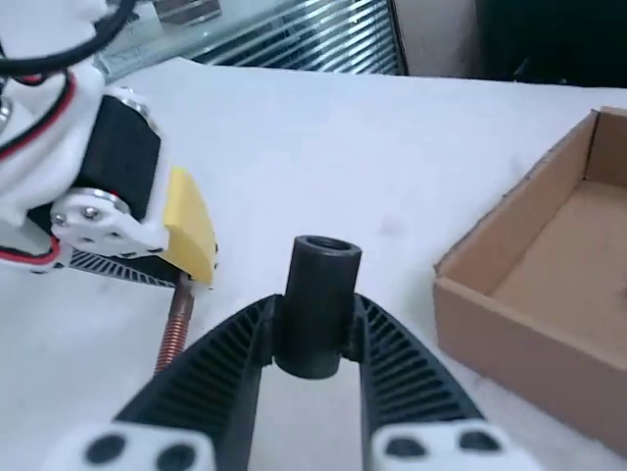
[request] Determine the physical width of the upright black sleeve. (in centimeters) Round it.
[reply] 2 centimetres
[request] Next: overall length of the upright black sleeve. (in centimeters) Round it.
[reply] 4 centimetres
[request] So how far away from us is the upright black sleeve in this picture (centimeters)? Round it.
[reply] 12 centimetres
